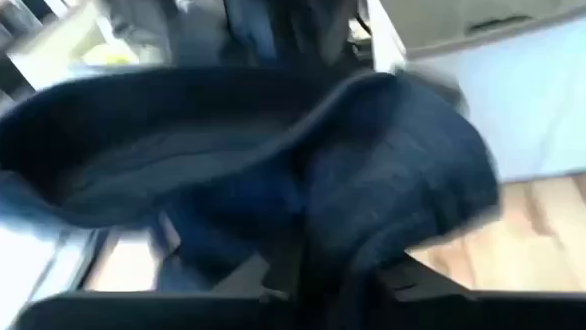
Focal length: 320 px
Q1. Work out how far point 554,233 is from the camera's viewpoint. (in centimetres) Digits only.
A1. 33.5

Q2. Tell which is farther away: point 458,193 or point 538,170.
A2. point 538,170

Q3. distance camera point 16,18
(in centimetres) Digits only.
A3. 303.1

Q4. What is the depth value of point 475,262? (in centimetres) Digits only.
A4. 33.8

Q5. How much distance separates the camera from point 439,52? (in centimetres) Digits only.
A5. 26.4

Q6. Along the viewing direction, how far away is point 497,32? (in centimetres) Digits only.
A6. 25.4

Q7. Please compute the straight-line distance between point 538,170 and point 497,32. (in centimetres) Digits only.
A7. 19.2

